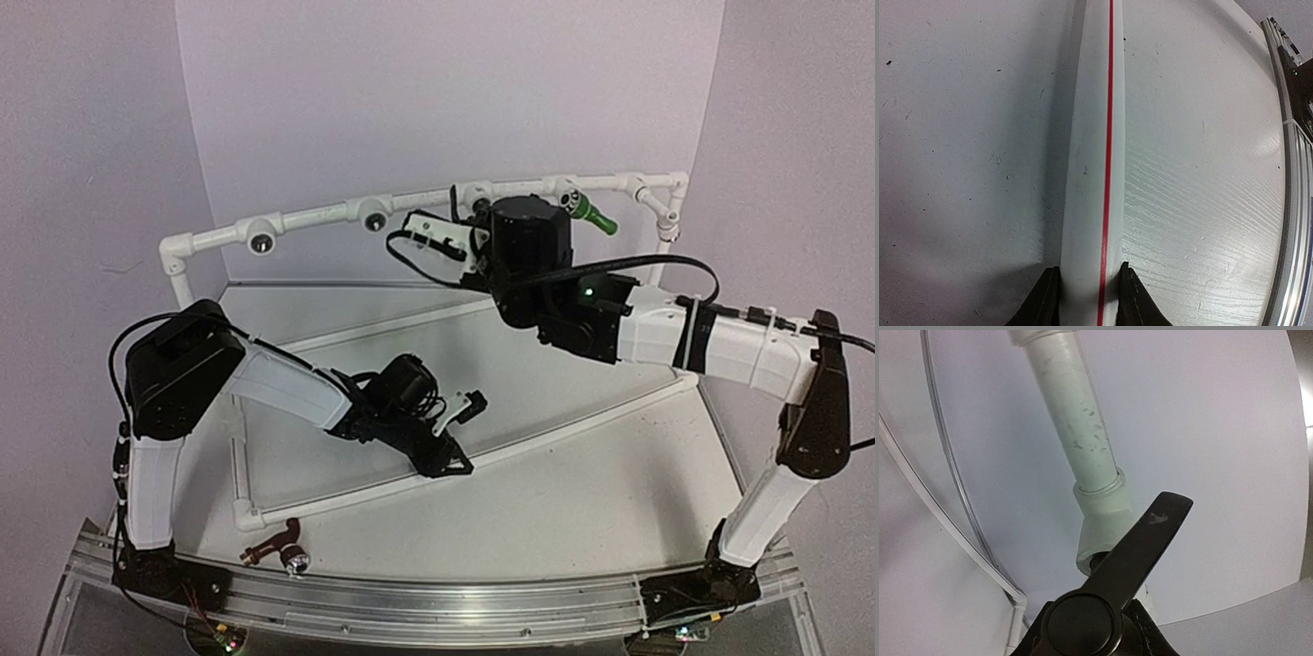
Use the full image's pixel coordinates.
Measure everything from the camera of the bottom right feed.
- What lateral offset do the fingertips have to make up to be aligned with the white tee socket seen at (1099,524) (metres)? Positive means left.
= -0.003
